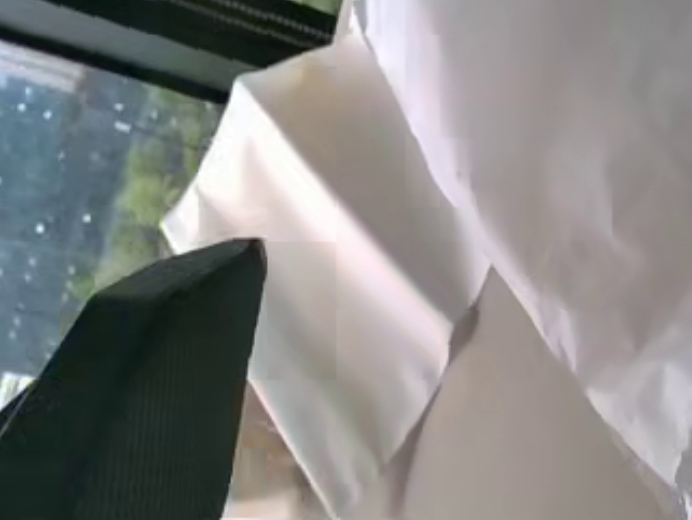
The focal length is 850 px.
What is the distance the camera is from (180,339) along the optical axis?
0.253ft

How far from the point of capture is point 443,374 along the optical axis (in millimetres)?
294

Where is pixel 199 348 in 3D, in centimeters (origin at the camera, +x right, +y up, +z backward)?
(-1.3, -0.8, -8.1)

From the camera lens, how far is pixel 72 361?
0.235ft

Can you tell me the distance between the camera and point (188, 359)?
0.258 ft

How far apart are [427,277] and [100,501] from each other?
0.759 ft

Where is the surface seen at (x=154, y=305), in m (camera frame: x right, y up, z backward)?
(-0.016, -0.004, -0.075)

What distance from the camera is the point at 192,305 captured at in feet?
0.261

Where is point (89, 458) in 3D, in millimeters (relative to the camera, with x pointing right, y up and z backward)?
(-18, -14, -65)

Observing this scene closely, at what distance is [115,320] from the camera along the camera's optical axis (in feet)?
0.246

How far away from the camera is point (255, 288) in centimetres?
10.0

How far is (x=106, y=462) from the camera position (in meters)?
0.066

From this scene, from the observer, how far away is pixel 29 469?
0.064 metres
